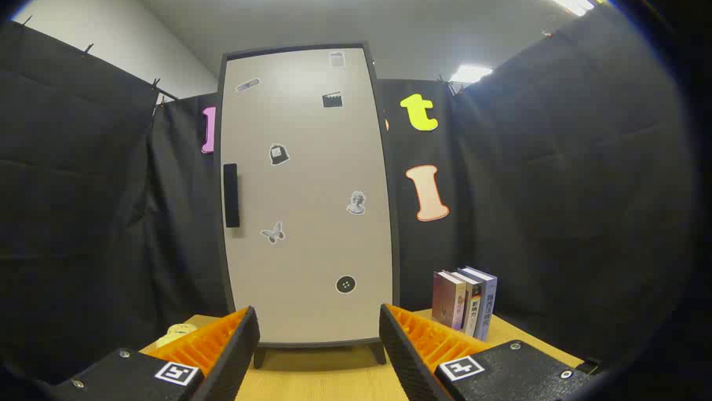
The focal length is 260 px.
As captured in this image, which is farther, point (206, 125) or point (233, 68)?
point (206, 125)

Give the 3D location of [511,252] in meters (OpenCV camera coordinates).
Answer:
(0.656, 0.239, 0.914)

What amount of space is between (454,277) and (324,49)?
0.766m

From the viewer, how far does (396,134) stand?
127.7 cm

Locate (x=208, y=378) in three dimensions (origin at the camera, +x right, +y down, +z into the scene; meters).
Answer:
(-0.050, 0.076, 0.060)

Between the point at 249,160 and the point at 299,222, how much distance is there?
181mm

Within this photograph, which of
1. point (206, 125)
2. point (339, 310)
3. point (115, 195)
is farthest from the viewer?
point (206, 125)

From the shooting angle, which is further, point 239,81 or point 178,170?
point 178,170

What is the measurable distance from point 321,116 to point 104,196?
4.033 ft

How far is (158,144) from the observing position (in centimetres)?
114.3

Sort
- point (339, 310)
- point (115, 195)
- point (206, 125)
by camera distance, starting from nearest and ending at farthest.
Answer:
1. point (339, 310)
2. point (115, 195)
3. point (206, 125)

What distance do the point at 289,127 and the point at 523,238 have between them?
951 mm

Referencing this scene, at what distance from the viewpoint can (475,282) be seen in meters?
0.584

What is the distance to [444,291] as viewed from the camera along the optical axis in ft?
2.165

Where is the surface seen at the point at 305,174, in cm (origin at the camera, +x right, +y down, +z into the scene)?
(-9.8, -5.8, 49.8)

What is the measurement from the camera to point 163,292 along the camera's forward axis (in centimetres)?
103.1

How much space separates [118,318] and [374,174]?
140.9cm

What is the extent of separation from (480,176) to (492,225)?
261 mm

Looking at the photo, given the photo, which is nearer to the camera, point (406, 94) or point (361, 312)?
point (361, 312)

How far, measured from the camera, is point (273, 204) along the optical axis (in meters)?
0.485

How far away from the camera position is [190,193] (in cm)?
117.5

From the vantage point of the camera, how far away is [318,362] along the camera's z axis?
515mm

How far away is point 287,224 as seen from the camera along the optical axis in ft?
1.591
